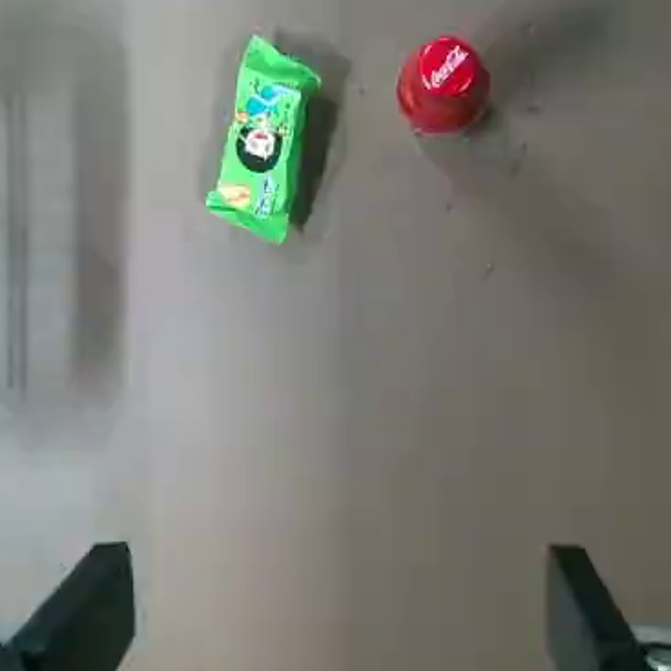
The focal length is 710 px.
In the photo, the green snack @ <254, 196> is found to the left of the gripper.
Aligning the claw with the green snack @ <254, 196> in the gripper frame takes 8.2 centimeters to the left and 9.0 centimeters up.
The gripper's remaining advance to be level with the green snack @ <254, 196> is 34.3 centimeters.
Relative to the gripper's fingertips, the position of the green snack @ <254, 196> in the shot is higher.
